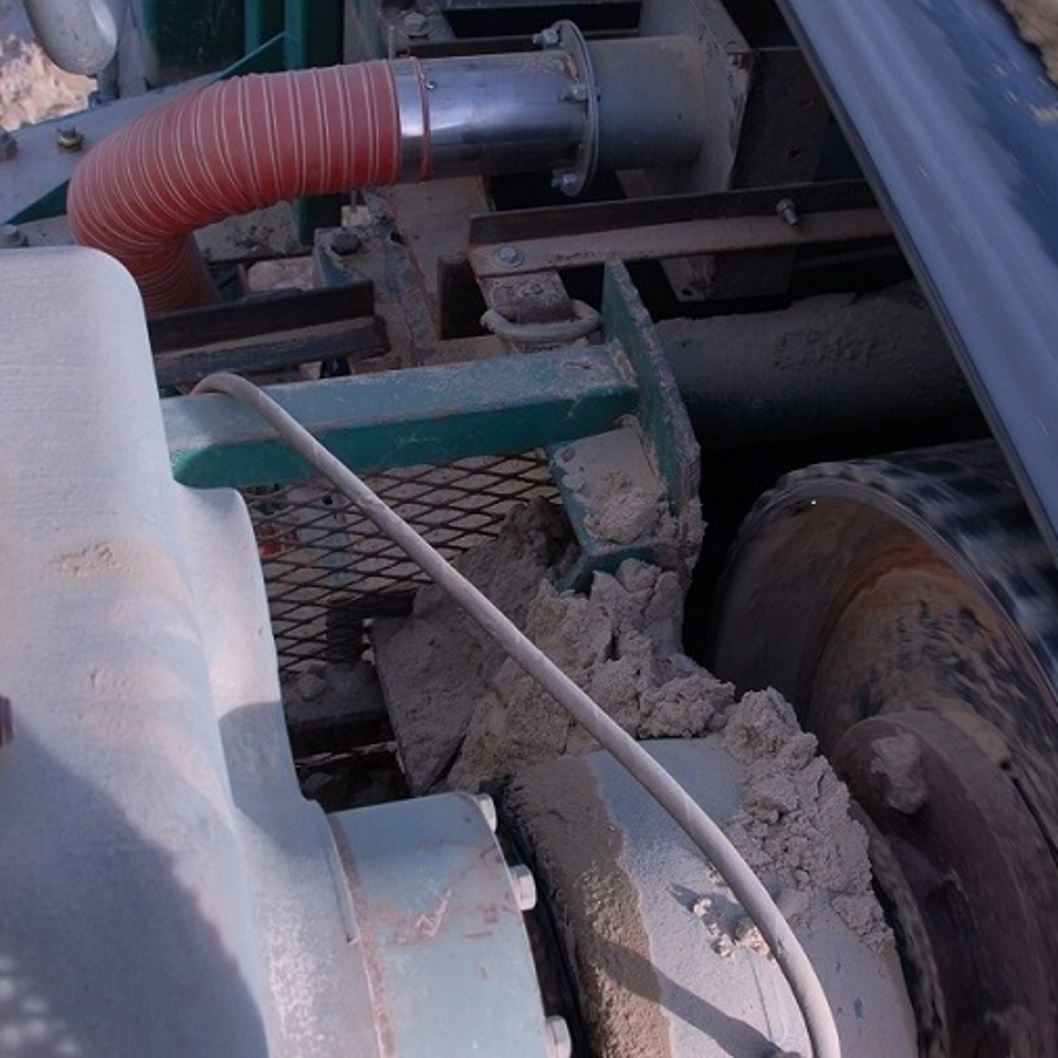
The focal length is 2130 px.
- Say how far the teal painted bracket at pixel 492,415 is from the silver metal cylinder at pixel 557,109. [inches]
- approximately 14.2 in
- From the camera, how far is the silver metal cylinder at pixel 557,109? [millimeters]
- approximately 1806 mm
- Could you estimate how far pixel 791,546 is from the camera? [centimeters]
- approximately 148.8 cm
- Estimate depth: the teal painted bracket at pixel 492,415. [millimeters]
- approximately 1551 mm
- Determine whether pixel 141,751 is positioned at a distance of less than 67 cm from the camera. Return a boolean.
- false
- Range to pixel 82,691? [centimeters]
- approximately 105.0 cm
